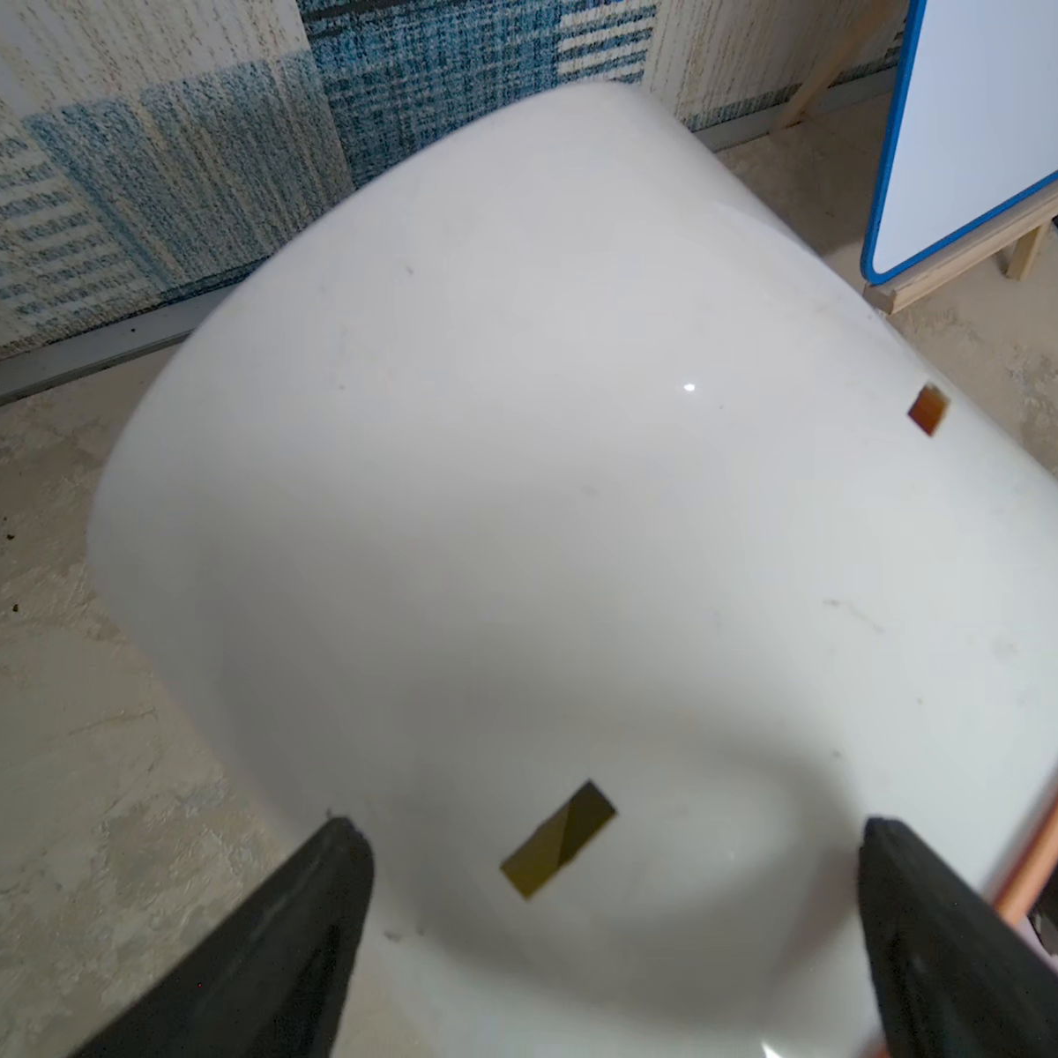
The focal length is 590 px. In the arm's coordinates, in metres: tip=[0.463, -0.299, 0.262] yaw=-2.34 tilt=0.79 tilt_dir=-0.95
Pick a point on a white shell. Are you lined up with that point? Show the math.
White shell: pixel (579, 457)
Where the gripper would land if lowered straight down: (541, 753)
Error right in the image ~ -0.007 m, ignoring height (the point only appears right of the landing spot because of the viewpoint)
Error up in the image ~ 0.064 m
Image right, in the arm's axes = (cos(yaw), sin(yaw)) = (cos(-2.34), sin(-2.34)) = (-0.696, -0.718)
Image up, in the arm's axes = (-sin(yaw), cos(yaw)) = (0.718, -0.696)
Move = error right * image right + error up * image up = -0.007 * (-0.696, -0.718) + 0.064 * (0.718, -0.696) = (0.051, -0.040) m
Target = tip + move = (0.463, -0.299) + (0.051, -0.040) = (0.514, -0.339) m
Distance to move = sqrt(0.051**2 + (-0.040)**2) = 0.065 m
Lined up (within 0.02 m)? 0.065 >= 0.02, so no
